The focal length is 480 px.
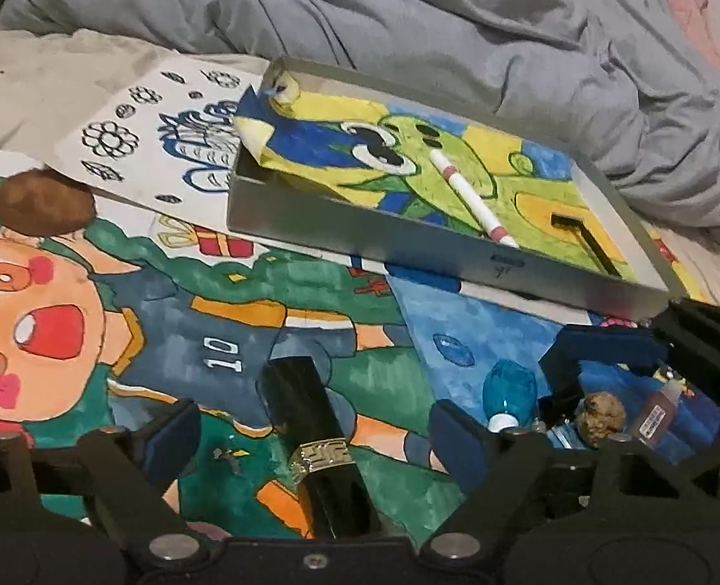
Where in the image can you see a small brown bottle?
(654, 415)

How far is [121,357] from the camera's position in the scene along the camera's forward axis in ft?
0.59

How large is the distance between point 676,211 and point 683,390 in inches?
12.52

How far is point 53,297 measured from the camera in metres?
0.19

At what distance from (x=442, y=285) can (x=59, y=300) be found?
0.21 metres

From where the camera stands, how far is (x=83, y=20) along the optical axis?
417 millimetres

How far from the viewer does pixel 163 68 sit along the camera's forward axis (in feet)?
1.33

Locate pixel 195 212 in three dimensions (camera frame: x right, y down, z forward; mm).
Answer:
(-95, -47, 265)

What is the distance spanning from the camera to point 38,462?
0.07 m

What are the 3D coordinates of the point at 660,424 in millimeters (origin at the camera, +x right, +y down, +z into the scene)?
(177, 76, 233)

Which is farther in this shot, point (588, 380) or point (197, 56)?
point (197, 56)

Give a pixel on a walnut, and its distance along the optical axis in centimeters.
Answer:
(602,415), 22.1 centimeters

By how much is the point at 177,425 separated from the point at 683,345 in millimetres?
210

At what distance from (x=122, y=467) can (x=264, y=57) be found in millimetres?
474

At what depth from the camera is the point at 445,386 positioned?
23.1cm

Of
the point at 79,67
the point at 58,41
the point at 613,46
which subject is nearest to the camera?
the point at 79,67

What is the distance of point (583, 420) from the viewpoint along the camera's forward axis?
0.23 m

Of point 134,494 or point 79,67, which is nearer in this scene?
point 134,494

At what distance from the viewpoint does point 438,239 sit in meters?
0.27

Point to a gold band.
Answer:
(322, 458)
